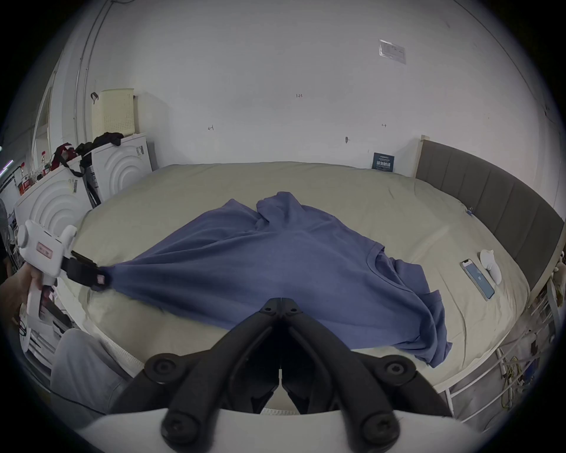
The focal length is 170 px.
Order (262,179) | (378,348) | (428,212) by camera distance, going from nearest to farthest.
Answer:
(378,348) → (428,212) → (262,179)

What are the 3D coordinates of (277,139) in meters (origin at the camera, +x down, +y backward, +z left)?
(-0.593, -1.045, 0.037)

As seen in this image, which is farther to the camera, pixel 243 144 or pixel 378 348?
pixel 243 144

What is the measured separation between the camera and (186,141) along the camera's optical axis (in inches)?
42.34

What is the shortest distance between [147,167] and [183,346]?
1.467 m

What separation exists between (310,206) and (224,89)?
109.2 centimetres

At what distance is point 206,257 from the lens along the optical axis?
291 mm

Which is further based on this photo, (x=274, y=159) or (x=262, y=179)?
(x=274, y=159)

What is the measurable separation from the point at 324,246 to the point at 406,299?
18.3 centimetres

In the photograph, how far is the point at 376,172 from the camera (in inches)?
37.31

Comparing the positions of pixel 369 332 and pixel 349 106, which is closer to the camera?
pixel 369 332

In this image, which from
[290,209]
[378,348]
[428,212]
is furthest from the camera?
[428,212]

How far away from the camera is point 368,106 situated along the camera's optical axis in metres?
0.842

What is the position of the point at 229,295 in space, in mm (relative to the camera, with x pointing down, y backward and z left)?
(103, -229, 80)

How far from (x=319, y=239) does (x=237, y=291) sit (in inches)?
7.85

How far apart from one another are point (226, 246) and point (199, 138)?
45.75 inches

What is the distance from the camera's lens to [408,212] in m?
0.479

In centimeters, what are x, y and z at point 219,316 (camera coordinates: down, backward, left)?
(12.5, -20.1, 8.9)

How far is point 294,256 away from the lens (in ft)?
0.993

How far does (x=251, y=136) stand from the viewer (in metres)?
1.043

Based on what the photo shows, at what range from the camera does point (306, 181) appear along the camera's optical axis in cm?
68.6

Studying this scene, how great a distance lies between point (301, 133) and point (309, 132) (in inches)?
2.19

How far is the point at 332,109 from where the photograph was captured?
895mm
